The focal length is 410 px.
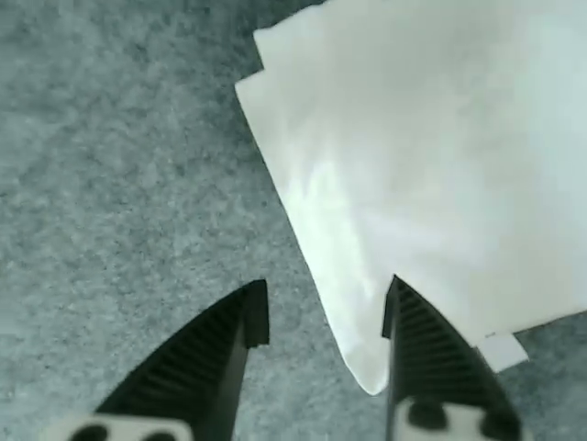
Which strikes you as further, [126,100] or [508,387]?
[508,387]

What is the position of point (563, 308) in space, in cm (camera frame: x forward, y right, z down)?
(18.3, 12.0, 3.8)

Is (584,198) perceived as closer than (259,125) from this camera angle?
No

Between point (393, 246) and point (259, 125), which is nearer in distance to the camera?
point (259, 125)

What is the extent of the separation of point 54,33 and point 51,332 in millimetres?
116

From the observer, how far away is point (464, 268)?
0.17 m

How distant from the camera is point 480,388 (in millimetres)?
81

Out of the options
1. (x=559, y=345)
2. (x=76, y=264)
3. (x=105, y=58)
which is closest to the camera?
(x=105, y=58)

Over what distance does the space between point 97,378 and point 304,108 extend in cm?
14.8

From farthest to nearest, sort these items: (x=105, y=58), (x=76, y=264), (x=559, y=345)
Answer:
(x=559, y=345) → (x=76, y=264) → (x=105, y=58)

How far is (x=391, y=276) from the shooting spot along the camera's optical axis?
17.0 cm

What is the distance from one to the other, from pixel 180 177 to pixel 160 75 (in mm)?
34

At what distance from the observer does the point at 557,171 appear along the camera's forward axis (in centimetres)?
15.2

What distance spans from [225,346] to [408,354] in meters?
0.04

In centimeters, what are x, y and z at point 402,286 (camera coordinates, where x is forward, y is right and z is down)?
(12.3, 3.3, 1.9)

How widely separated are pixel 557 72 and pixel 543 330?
11.5cm

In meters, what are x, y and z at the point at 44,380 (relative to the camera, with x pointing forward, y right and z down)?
(0.184, -0.110, 0.071)

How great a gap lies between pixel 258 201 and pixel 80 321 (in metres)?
0.09

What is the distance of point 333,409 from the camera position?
7.97 inches

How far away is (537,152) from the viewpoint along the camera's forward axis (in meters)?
0.15

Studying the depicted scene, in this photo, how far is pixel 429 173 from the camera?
0.489 feet

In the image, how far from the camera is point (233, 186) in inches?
5.80

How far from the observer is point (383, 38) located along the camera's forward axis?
0.13 meters
